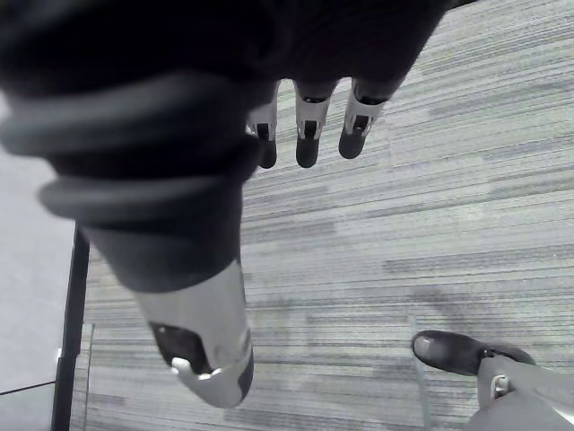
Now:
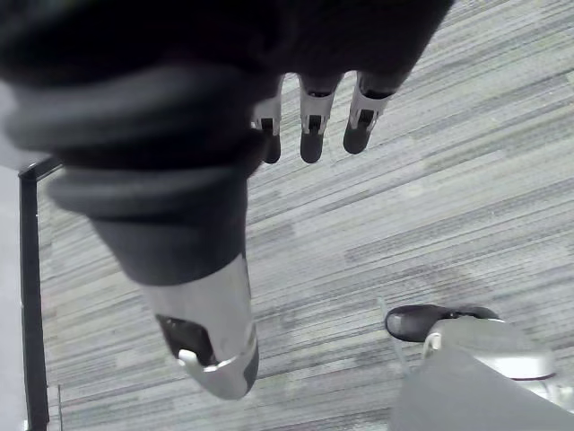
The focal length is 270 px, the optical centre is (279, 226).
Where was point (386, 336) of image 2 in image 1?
[409, 355]
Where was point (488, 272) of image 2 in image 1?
[534, 316]
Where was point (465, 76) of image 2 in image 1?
[556, 102]
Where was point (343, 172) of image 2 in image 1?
[398, 180]
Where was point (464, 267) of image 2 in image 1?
[509, 305]
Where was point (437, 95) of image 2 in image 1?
[520, 117]
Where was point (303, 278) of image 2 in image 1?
[336, 279]
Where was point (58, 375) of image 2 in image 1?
[94, 315]
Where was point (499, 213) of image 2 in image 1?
[561, 256]
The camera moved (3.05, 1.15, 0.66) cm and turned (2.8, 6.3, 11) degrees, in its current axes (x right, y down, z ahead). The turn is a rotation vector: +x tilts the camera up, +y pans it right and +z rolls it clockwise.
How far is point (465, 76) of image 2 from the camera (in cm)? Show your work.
Match in image 1: (556, 102)
Lens distortion: too large to triangulate
Depth ≈ 59.2 cm
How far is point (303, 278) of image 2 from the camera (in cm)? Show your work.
Match in image 1: (336, 279)
Lens distortion: small
Corrected for the turn = (336, 279) rotated by (-2.8, -6.3, -11) degrees = (316, 283)
Disparity in x = 316 − 303 = 13 px
Pixels from centre = 316 − 279 = 37 px
Depth = (focal length × move right − pixels from centre × move ahead) ÷ disparity = (270 × 3.05 − 37 × 0.66) ÷ 13 = (823.5 − 24.42) ÷ 13 = 799.08 ÷ 13 = 61.5 cm
